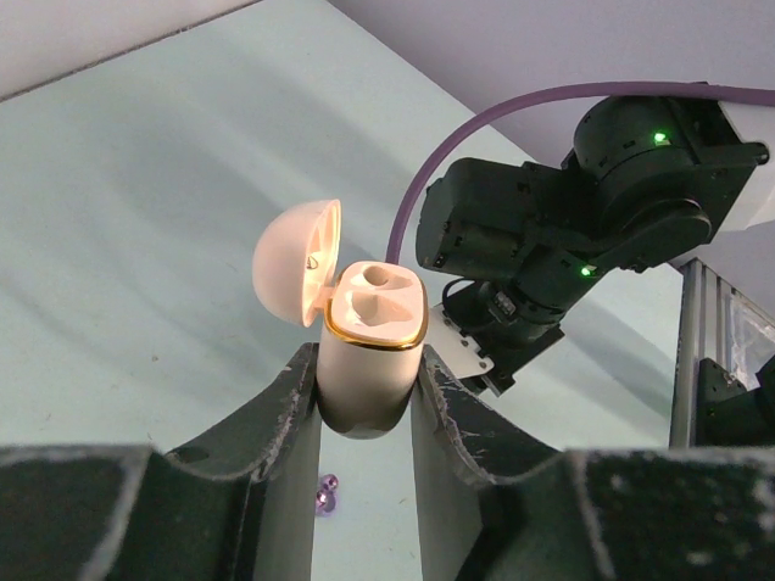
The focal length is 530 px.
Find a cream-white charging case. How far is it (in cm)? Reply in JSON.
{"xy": [374, 309], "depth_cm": 11.2}
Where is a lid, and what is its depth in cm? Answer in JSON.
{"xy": [299, 242], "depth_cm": 10.4}
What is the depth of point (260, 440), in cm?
8.1
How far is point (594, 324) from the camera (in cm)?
61.9
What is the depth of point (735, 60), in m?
0.638
